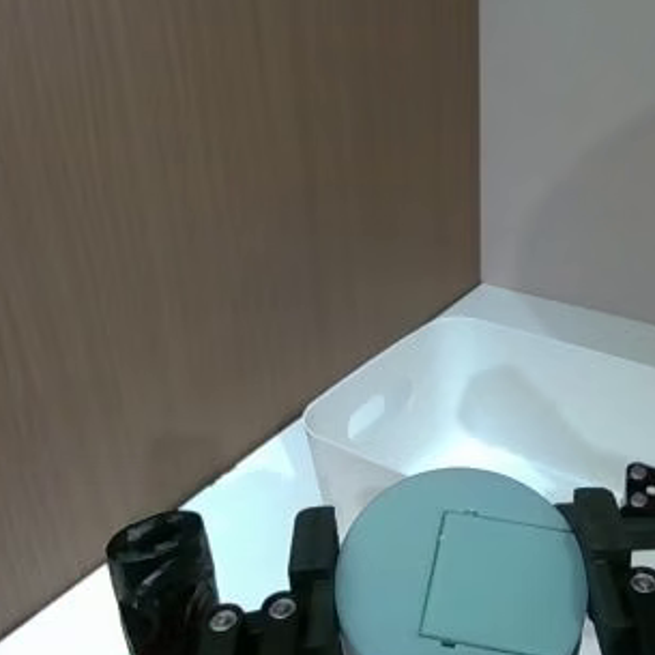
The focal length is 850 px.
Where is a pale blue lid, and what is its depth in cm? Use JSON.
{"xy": [458, 565], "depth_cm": 16.6}
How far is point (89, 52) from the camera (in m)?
0.524
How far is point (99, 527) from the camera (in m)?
0.603
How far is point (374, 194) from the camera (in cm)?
80.5
